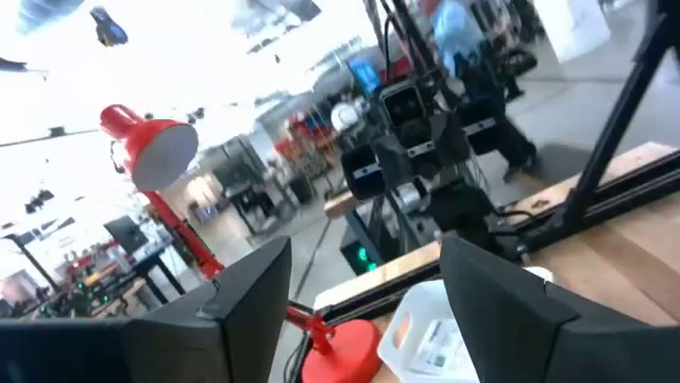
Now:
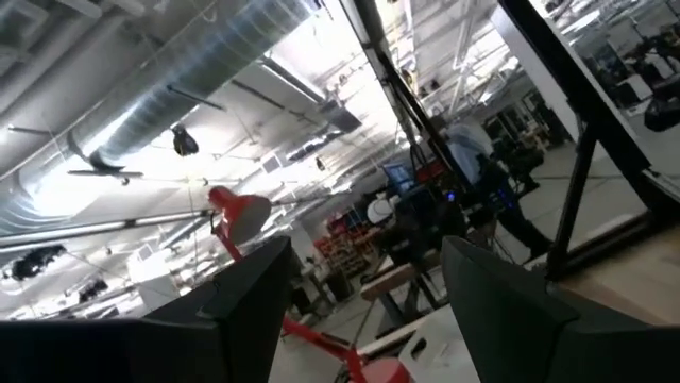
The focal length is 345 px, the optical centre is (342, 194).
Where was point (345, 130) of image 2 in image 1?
[305, 19]
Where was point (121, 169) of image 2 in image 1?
[25, 65]
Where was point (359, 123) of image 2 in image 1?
[319, 11]
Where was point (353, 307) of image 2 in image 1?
[316, 211]
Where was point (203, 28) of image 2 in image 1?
out of view
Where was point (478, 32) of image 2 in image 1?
out of view
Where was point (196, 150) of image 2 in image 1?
[124, 40]
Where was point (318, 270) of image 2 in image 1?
[280, 174]
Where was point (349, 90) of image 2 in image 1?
out of view
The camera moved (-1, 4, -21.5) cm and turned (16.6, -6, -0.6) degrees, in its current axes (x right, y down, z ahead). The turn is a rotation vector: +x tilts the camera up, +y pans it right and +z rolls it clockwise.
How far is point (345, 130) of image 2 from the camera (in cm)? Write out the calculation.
Match in image 1: (305, 19)
Lens distortion: small
With the camera's turn undone = (305, 19) rotated by (-16.6, 6, 0.6) degrees = (344, 132)
Parallax in y = 132 - 130 = 2 px, too small to triangulate
Estimated depth ≈ 535.8 cm
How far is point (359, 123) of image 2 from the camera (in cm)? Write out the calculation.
Match in image 1: (319, 11)
Lens distortion: small
With the camera's turn undone = (319, 11) rotated by (-16.6, 6, 0.6) degrees = (357, 125)
Parallax in x = 357 - 359 = -2 px, too small to triangulate
Estimated depth ≈ 535.0 cm
